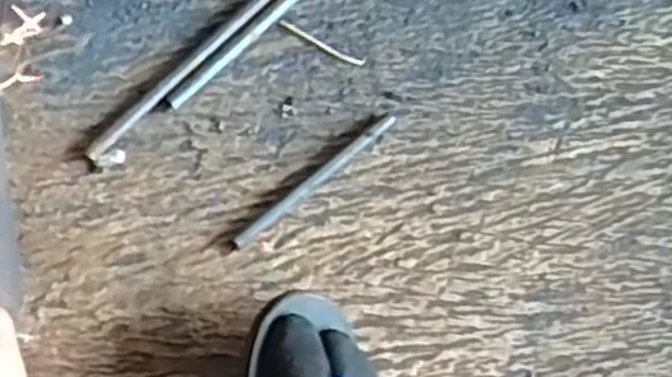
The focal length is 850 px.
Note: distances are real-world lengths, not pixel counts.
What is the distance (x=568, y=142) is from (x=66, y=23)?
390 mm

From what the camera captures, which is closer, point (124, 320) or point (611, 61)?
point (124, 320)

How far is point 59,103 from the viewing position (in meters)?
0.61

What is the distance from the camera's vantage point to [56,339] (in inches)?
23.09

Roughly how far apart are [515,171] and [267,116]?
19.5 cm

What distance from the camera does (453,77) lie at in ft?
2.16

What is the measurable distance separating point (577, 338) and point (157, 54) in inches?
14.89

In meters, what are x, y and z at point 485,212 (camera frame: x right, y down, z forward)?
(0.113, 0.018, 0.645)

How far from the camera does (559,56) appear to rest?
673 millimetres

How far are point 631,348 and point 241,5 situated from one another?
1.285 ft

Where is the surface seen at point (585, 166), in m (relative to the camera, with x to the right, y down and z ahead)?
(0.193, -0.017, 0.662)

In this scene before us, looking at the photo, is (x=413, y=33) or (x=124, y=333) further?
(x=413, y=33)

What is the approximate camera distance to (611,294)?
650mm

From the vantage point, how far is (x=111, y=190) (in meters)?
0.61

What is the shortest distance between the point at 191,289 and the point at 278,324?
0.09 m

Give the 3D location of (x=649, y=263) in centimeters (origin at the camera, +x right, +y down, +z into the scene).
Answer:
(24.1, 5.7, 66.0)

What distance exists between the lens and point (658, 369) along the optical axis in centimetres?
64.5

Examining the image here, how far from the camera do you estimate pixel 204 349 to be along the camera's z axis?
0.60 m

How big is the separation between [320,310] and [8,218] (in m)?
0.22

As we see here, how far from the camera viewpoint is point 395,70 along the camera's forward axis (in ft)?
2.14

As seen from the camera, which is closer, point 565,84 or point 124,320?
point 124,320
